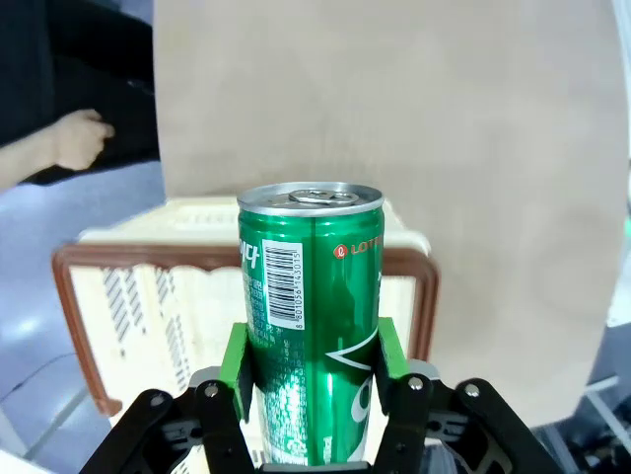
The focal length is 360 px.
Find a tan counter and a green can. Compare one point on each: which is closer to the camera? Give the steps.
Tan counter: pixel (395, 118), depth ~ 34.9 cm
Green can: pixel (312, 286), depth ~ 10.9 cm
Compare the depths: 10.9 < 34.9
Closer to the camera: green can
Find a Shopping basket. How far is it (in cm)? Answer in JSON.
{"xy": [79, 296], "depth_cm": 21.8}
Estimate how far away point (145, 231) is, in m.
0.226
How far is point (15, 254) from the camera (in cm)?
144.1
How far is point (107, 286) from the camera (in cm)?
25.9
